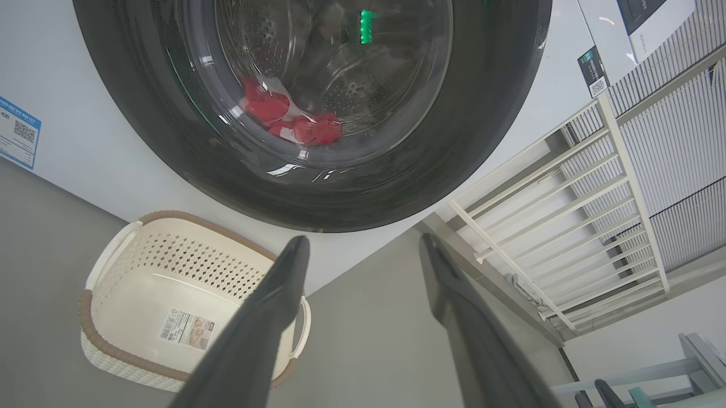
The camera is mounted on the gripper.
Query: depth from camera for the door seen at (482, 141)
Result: approximately 34.6 centimetres
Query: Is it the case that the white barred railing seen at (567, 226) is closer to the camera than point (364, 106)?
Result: no
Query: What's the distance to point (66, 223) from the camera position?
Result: approximately 43.5 centimetres
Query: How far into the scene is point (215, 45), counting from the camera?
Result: approximately 35.4 centimetres
